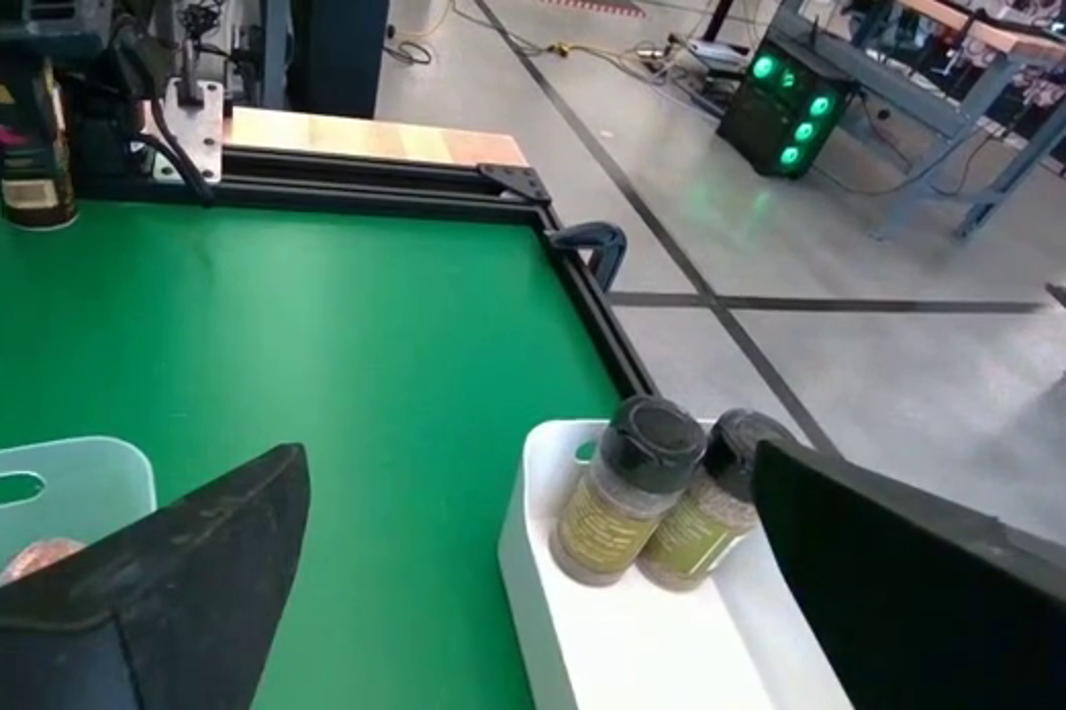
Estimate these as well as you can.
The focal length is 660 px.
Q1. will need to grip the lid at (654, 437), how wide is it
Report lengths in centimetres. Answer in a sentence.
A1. The span of the lid at (654, 437) from edge to edge is 4.1 centimetres.

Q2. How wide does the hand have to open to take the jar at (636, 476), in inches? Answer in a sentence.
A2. To grasp the jar at (636, 476), the gripper must open about 1.6 inches.

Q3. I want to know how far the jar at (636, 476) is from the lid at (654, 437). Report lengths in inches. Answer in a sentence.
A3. A straight line from the jar at (636, 476) to the lid at (654, 437) would be 0.8 inches long.

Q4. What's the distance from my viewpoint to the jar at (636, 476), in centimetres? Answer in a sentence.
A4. The range from the camera to the jar at (636, 476) is 30.2 centimetres.

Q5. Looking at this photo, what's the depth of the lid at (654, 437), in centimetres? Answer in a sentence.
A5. The lid at (654, 437) appears at a camera distance of 30.0 centimetres.

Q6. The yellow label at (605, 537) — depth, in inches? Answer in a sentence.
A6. The z-distance from the camera to the yellow label at (605, 537) is 13.0 inches.

